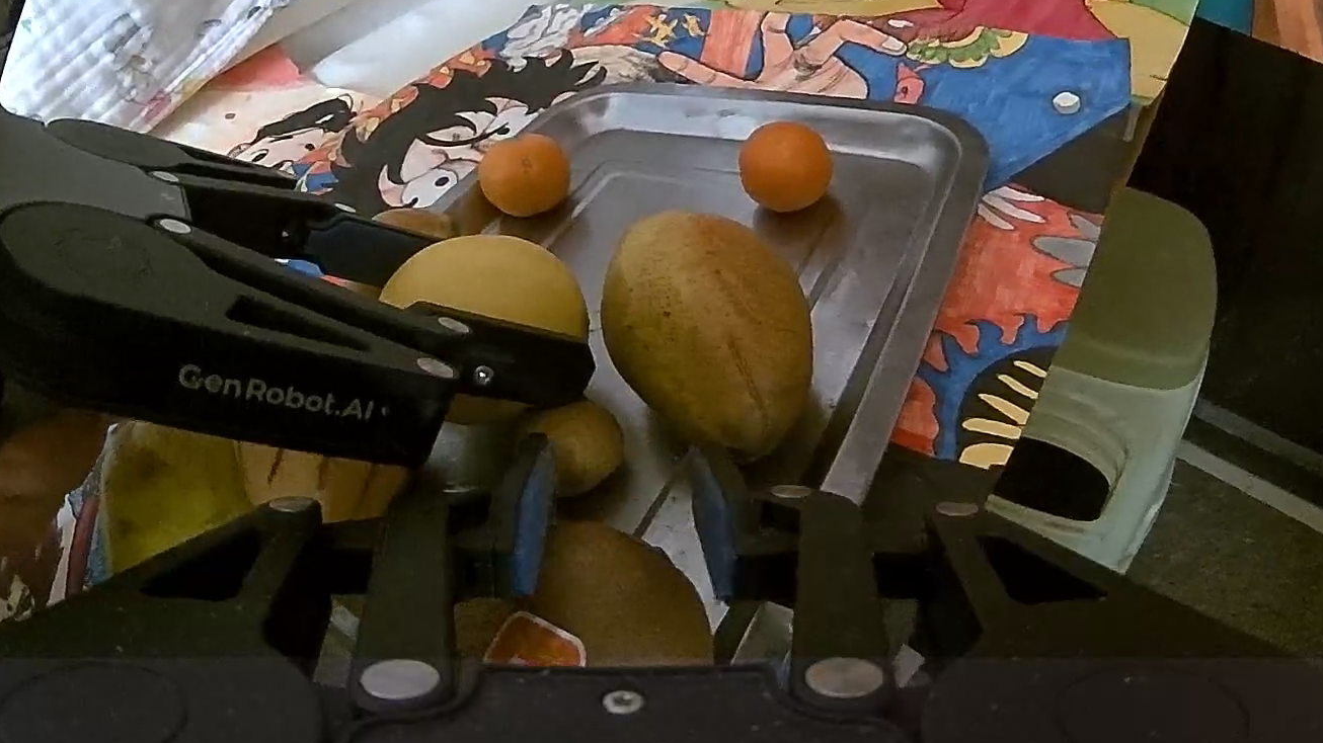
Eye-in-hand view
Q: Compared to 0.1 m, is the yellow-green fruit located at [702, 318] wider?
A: no
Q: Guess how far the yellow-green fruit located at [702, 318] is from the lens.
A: 0.18 m
